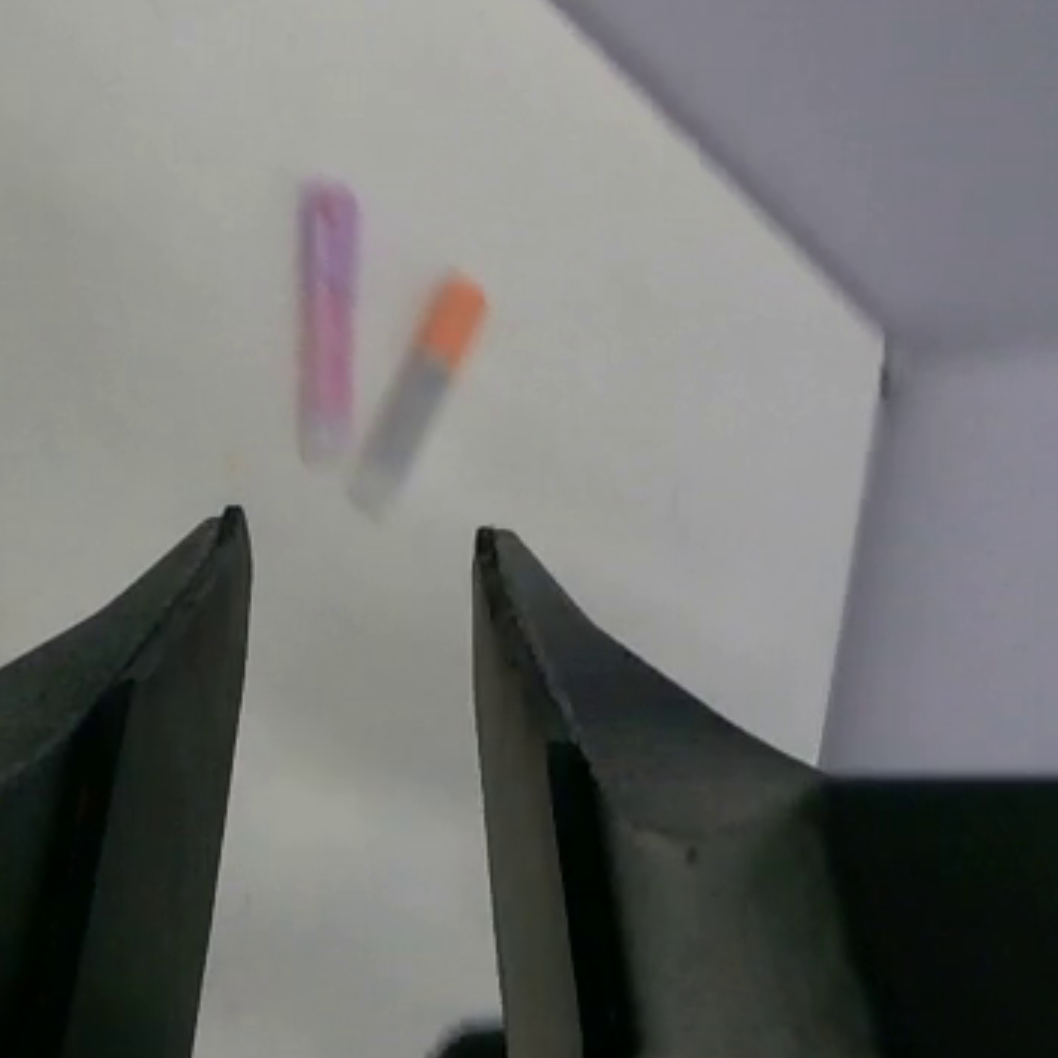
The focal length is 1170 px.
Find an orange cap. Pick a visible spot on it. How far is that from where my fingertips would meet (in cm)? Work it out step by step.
Where the fingertips would meet: pixel (361, 550), depth ≈ 14.9 cm
Orange cap: pixel (455, 312), depth ≈ 54.6 cm
Ahead = object depth − fingertip depth = 54.6 − 14.9 = 39.7 cm
Right of the fingertips ≈ 2.8 cm
Down from the fingertips ≈ -6.4 cm
Straight-line distance = √(ahead² + right² + down²) = √(39.7² + 2.8² + (-6.4)²) = 40.3 cm
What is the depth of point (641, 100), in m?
0.667
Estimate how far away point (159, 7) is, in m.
0.458
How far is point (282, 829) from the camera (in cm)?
48.4
